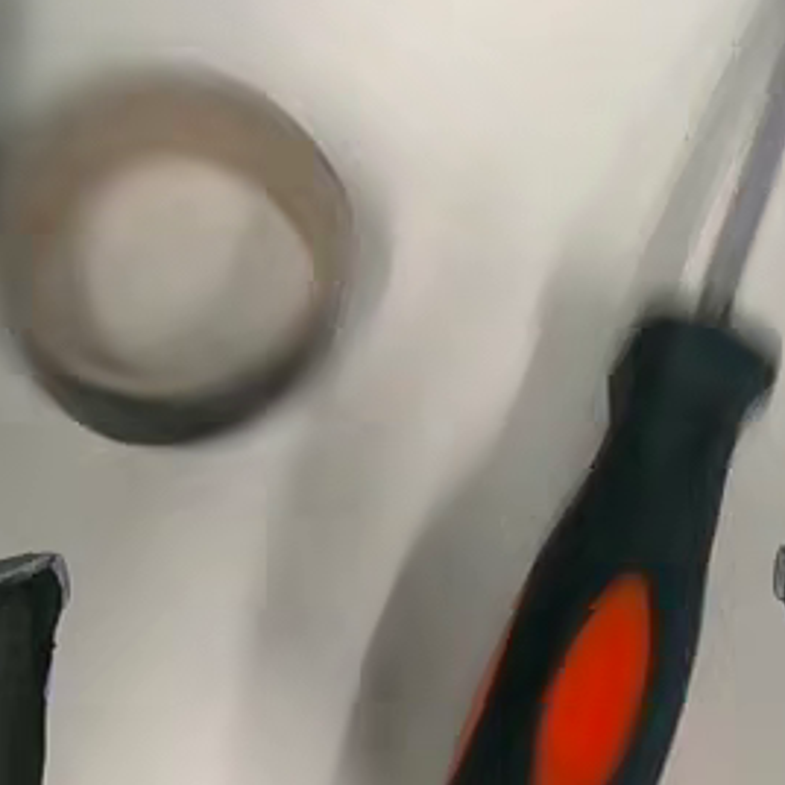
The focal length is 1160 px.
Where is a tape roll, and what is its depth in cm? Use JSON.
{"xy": [174, 115], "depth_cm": 17.1}
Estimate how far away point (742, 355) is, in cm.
16.6
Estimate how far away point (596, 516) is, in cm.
15.9
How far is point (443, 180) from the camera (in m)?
0.176
